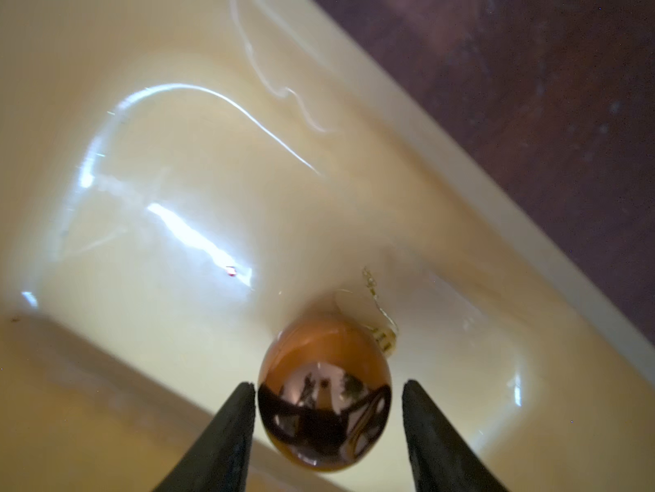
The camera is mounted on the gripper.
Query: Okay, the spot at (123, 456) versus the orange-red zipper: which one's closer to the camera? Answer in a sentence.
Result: I can't find the orange-red zipper in this picture.
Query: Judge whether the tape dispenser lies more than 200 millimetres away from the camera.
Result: I'd need a view that shows the tape dispenser, and this one doesn't.
Query: Please tell me the depth of the spot at (199, 440) as seen from the camera. Answer in mm. Tell me briefly.
Result: 63 millimetres.
Query: Give an estimate of the distance between the spot at (421, 96) and the spot at (50, 157). Answer in mm. Tell me briefly.
Result: 137 millimetres or so.
